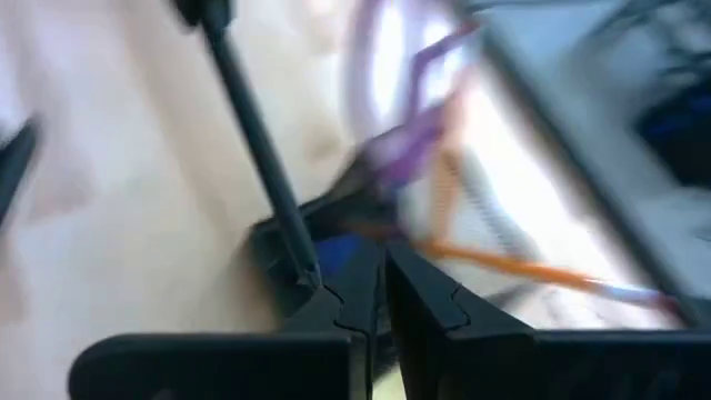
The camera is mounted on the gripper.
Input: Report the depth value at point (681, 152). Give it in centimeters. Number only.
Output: 220.8
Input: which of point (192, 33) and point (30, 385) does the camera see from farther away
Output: point (192, 33)
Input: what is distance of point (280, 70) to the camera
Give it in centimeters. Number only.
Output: 30.0
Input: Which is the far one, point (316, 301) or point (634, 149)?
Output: point (634, 149)
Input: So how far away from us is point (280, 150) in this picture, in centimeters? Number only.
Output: 27.0
